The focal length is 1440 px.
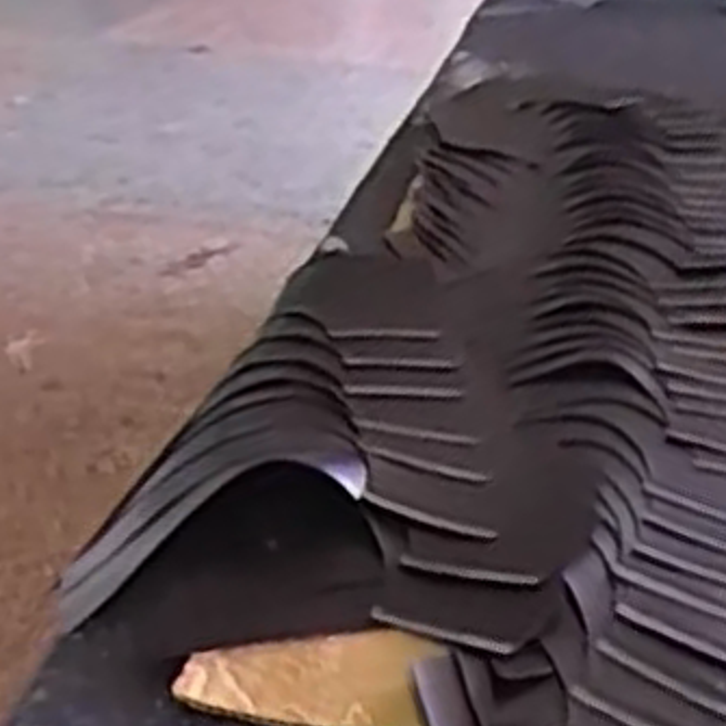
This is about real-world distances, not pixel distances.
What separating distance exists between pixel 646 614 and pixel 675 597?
0.015 metres

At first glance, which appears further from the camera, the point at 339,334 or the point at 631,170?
the point at 631,170

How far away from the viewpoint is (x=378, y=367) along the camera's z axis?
62.1cm

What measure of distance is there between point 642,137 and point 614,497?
444mm

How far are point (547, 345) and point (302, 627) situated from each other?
0.761 feet

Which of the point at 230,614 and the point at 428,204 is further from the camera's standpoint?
the point at 428,204

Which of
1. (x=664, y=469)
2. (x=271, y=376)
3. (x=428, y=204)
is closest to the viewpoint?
(x=664, y=469)

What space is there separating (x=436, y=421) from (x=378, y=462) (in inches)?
1.77

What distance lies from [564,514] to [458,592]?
2.22 inches

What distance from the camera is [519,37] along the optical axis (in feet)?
3.799

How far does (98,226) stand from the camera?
2760 mm

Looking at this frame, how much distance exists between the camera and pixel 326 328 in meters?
0.650

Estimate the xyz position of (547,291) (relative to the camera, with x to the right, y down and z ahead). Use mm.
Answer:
(92, -36, 710)

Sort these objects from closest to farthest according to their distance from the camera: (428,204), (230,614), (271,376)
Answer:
(230,614) → (271,376) → (428,204)

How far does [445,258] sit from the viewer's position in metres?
0.723

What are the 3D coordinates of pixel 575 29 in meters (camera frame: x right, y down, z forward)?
(0.177, -0.279, 1.180)

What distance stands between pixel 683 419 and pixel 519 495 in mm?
100

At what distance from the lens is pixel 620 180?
85.2cm

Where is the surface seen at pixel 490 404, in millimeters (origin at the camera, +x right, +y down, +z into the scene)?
(54, 17, 606)

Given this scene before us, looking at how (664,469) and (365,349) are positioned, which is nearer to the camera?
(664,469)

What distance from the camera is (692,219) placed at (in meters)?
0.804

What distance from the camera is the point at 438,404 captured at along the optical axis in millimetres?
598

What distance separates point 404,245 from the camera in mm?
755
